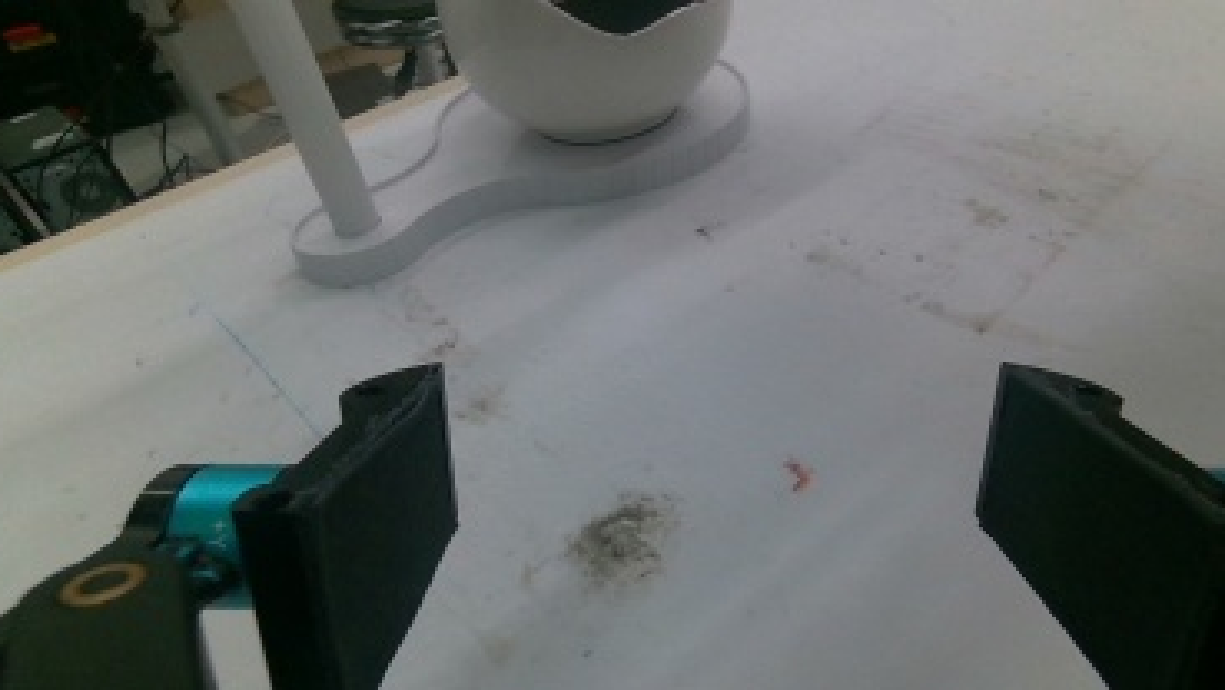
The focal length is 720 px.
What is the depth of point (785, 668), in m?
0.170
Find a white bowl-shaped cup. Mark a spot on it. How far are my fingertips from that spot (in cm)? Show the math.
Where the fingertips would meet: at (715, 446), depth ~ 11.4 cm
White bowl-shaped cup: at (589, 84), depth ~ 31.2 cm
Ahead = object depth - fingertip depth = 31.2 - 11.4 = 19.8 cm
Right of the fingertips ~ -3.8 cm
Down from the fingertips ~ -14.4 cm
Distance = sqrt(ahead**2 + right**2 + down**2) = sqrt(19.8**2 + (-3.8)**2 + (-14.4)**2) = 24.8 cm
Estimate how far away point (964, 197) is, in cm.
31.4
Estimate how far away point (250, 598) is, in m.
0.070
